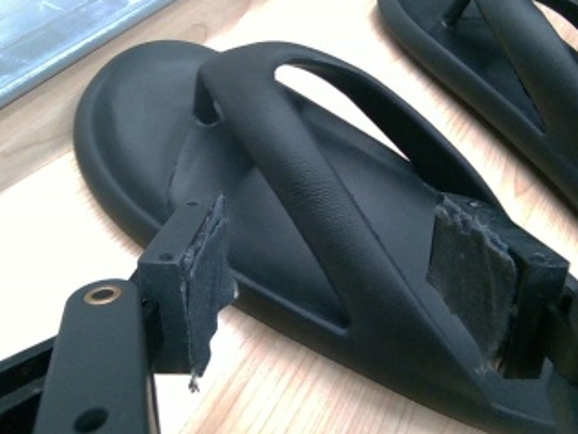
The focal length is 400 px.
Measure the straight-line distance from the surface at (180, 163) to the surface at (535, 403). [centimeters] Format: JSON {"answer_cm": 17.8}
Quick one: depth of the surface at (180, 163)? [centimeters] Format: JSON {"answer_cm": 18.6}
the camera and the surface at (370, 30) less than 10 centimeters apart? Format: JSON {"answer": false}
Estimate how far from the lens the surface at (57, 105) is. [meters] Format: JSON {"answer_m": 0.203}
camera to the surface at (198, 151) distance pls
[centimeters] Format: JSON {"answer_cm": 19.1}
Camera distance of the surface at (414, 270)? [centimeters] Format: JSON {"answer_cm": 18.2}
